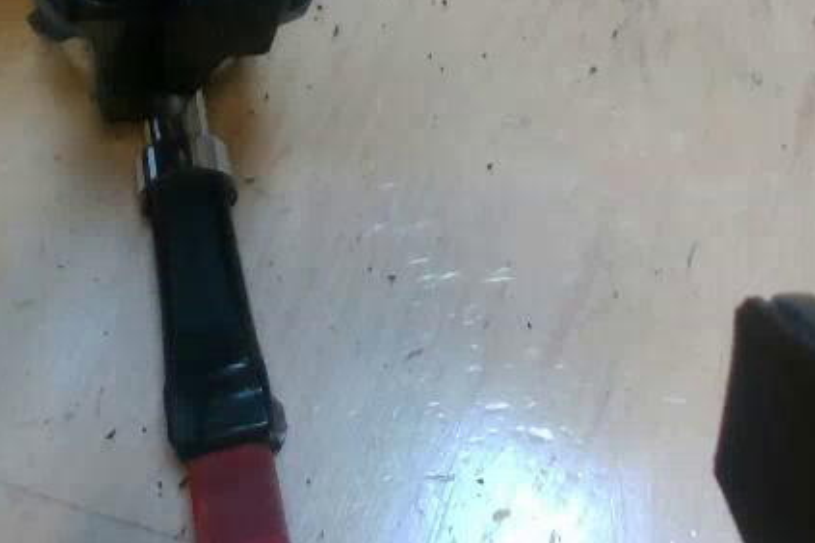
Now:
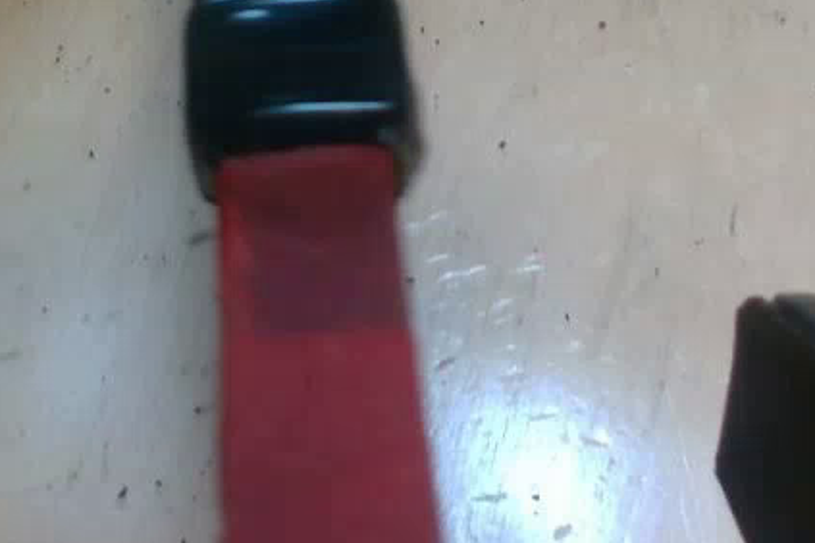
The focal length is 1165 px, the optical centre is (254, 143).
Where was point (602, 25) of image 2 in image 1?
[593, 70]
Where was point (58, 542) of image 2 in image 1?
[48, 473]
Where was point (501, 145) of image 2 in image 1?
[489, 166]
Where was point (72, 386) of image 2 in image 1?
[77, 337]
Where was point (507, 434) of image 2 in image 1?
[462, 423]
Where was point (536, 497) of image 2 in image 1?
[481, 481]
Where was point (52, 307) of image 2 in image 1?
[68, 266]
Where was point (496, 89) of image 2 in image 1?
[490, 116]
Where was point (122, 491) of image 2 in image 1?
[111, 433]
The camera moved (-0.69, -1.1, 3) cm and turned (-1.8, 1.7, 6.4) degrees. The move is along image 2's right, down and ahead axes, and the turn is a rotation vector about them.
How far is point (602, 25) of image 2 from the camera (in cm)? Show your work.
Same point in image 1: (593, 70)
Lens distortion: small
Corrected for the turn = (593, 70) rotated by (1.8, -1.7, -6.4) degrees = (545, -1)
Disparity in x = 545 − 602 = -57 px
Pixels from centre = 545 − 254 = 291 px
Depth = (focal length × move right − pixels from centre × move ahead) / disparity = (1165 × (-0.69) − 291 × 3) / (-57) = (-803.85 − 873) / (-57) = -1676.85 / (-57) = 29.4 cm
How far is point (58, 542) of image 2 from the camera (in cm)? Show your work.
Same point in image 1: (48, 473)
Lens distortion: small
Corrected for the turn = (48, 473) rotated by (1.8, -1.7, -6.4) degrees = (50, 458)
Disparity in y = 458 − 542 = -84 px
Pixels from centre = 458 − 143 = 315 px
Depth = (focal length × move down − pixels from centre × move ahead) / disparity = (1165 × (-1.1) − 315 × 3) / (-84) = (-1281.5 − 945) / (-84) = -2226.5 / (-84) = 26.5 cm
